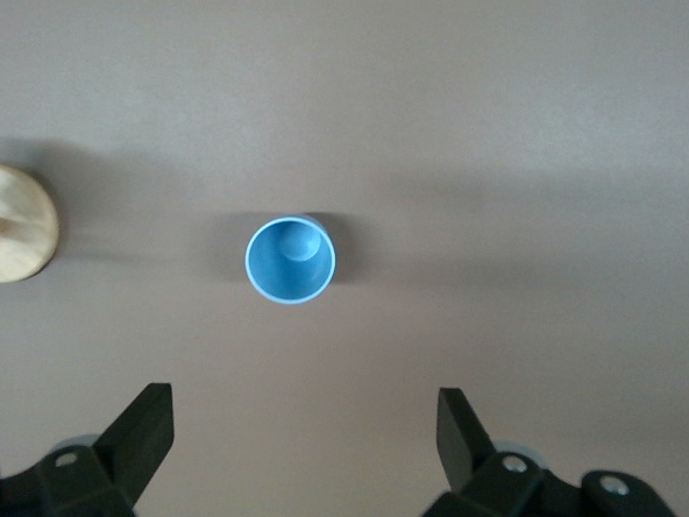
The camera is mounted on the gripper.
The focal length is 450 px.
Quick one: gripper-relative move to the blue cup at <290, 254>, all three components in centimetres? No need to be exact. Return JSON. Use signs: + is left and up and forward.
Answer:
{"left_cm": 4, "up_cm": 2, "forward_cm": 34}
